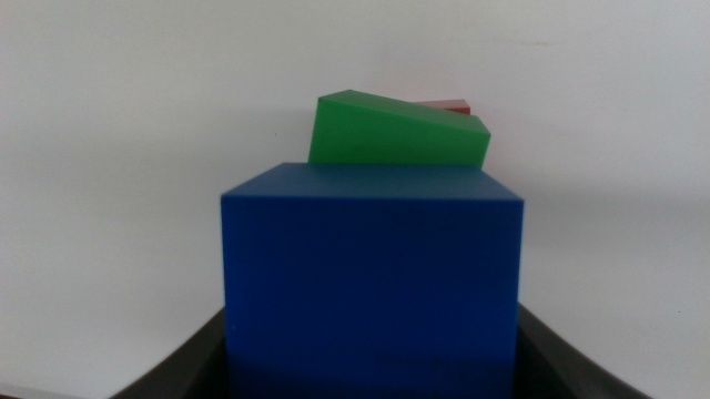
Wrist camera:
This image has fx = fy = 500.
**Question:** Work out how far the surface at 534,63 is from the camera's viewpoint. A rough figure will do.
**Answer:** I'd say 23 centimeters.

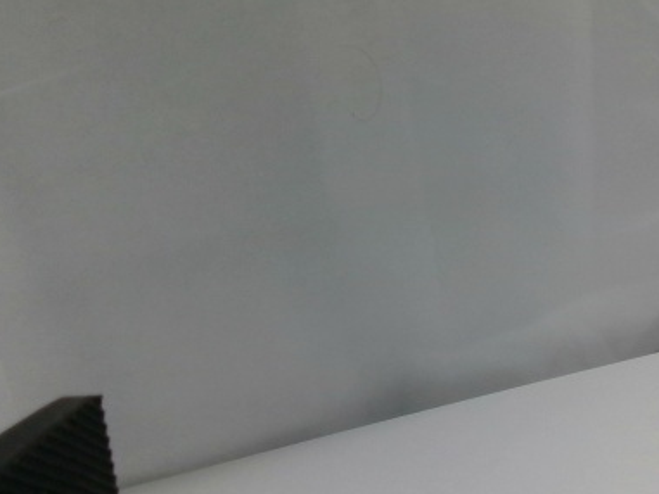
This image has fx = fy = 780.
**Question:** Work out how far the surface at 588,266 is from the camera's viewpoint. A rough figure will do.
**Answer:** I'd say 62 centimeters.

